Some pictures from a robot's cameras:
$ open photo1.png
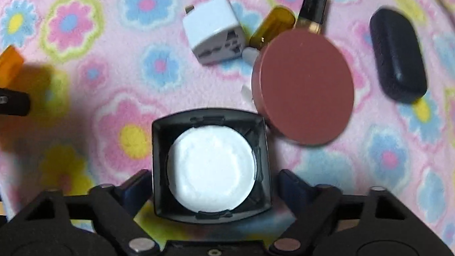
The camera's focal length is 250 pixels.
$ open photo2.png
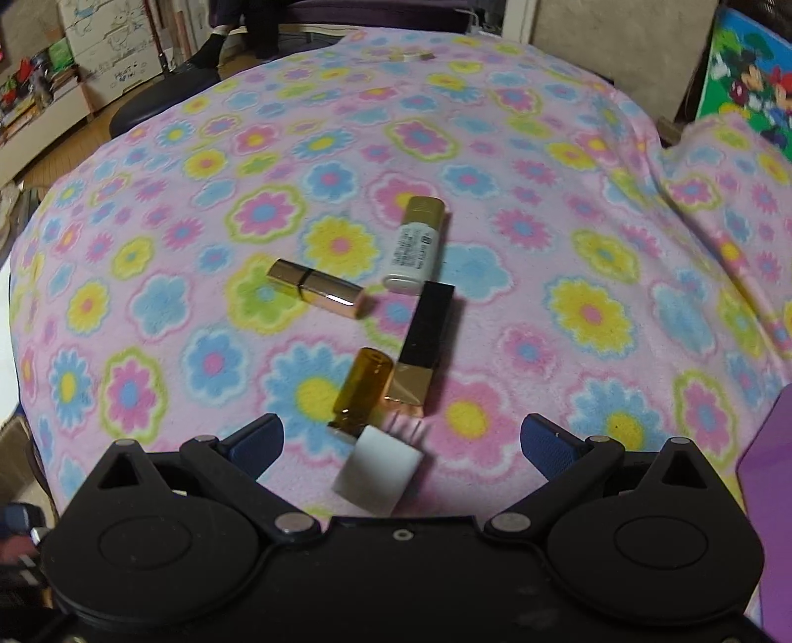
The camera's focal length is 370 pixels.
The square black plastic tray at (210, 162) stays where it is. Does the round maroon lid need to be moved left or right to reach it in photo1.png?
left

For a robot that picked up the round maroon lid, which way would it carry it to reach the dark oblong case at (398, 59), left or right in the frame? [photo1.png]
right

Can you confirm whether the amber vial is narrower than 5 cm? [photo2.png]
yes

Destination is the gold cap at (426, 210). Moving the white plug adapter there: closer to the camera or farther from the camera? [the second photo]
farther

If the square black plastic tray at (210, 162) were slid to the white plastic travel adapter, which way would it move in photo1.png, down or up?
up

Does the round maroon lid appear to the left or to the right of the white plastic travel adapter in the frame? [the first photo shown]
right

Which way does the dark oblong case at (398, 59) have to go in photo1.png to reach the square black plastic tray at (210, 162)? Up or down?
down

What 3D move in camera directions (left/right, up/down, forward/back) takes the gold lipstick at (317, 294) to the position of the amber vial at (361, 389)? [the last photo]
right by 3.2 cm / down by 5.3 cm / back by 3.6 cm

